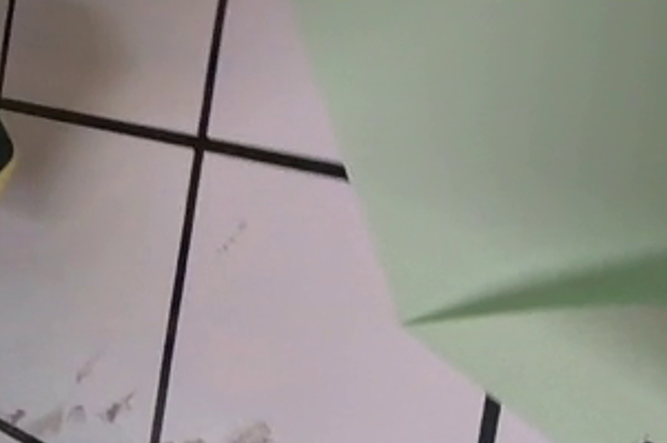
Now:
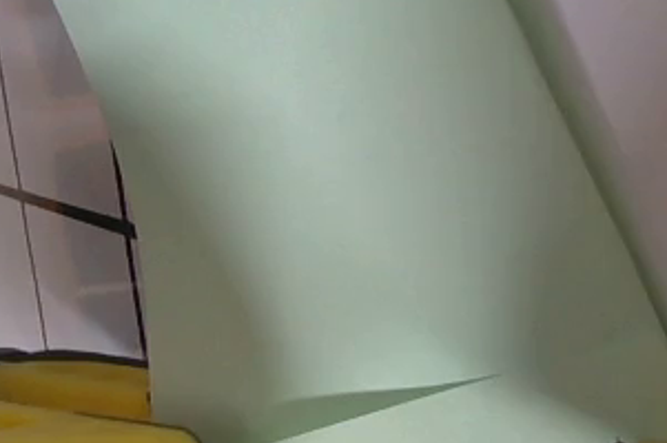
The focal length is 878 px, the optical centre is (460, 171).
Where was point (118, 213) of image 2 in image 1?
[192, 128]
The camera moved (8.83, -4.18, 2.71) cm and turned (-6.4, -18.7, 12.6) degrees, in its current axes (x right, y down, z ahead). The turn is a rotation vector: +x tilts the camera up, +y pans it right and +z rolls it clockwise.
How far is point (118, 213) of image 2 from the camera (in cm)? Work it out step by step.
Same point in image 1: (192, 128)
Lens distortion: small
With the camera's turn undone = (192, 128) rotated by (6.4, 18.7, -12.6) degrees = (470, 60)
Shift in x = 470 - 118 = 352 px
Pixels from centre = 470 - 460 = 10 px
Depth = (focal length * move right - pixels from centre * move ahead) / shift = (878 * 8.83 - 10 * 2.71) / 352 = (7752.74 - 27.1) / 352 = 7725.64 / 352 = 21.9 cm
